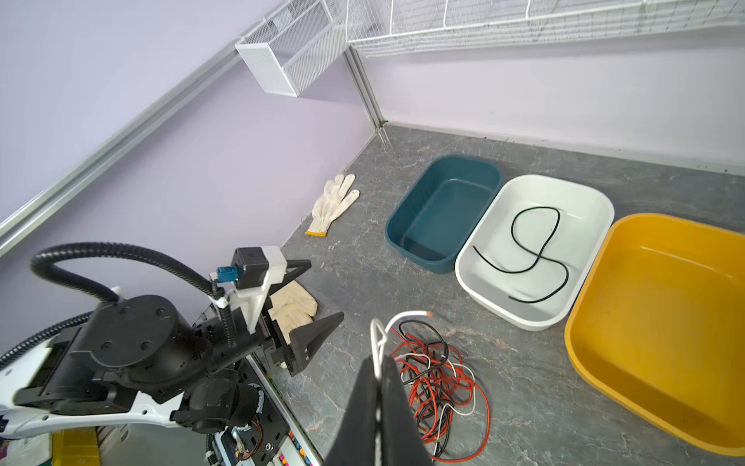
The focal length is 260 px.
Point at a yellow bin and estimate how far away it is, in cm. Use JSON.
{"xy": [655, 332], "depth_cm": 34.3}
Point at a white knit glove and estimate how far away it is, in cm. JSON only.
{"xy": [332, 202], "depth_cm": 74.7}
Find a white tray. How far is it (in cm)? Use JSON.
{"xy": [583, 204], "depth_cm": 43.8}
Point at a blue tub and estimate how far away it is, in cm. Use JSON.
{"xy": [435, 217], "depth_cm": 58.2}
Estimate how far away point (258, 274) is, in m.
0.27
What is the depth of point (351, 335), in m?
0.51
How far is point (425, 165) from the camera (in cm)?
69.4
